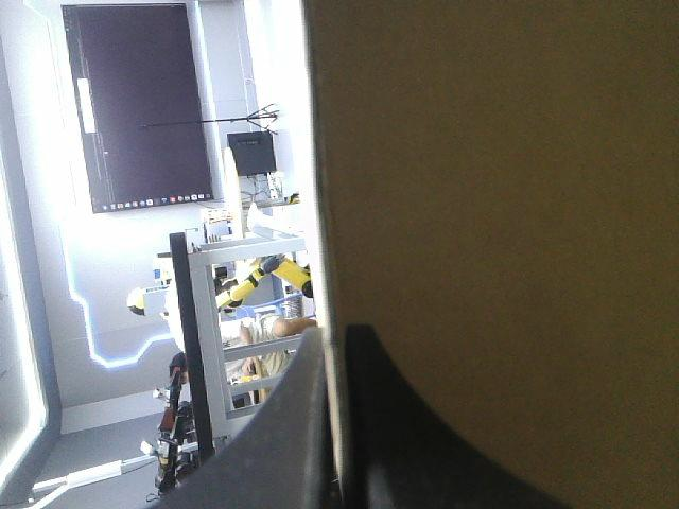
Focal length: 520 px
excess range of the surface at (112, 315) relative to the surface at (167, 420) (feet): 9.5
range the surface at (99, 118) to the surface at (112, 315) (feet): 5.9
distance camera to the surface at (72, 203) (feet): 15.5
the surface at (86, 180) z distance from camera (feet): 15.5
camera range to the surface at (99, 118) (feet): 15.4
